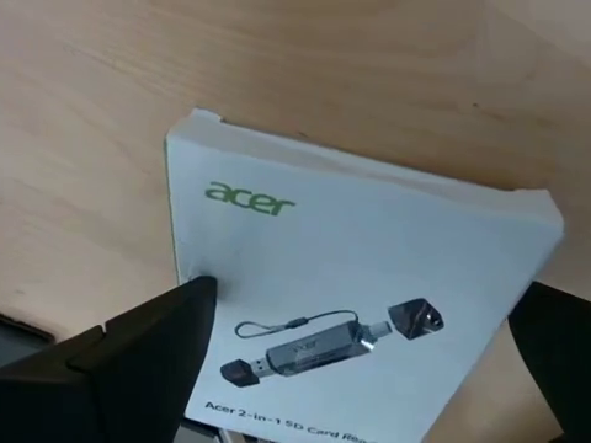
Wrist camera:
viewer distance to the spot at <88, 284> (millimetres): 133
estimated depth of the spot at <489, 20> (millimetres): 74
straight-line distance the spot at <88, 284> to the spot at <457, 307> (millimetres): 114
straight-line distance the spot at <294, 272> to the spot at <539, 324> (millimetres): 58
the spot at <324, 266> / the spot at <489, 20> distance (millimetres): 63
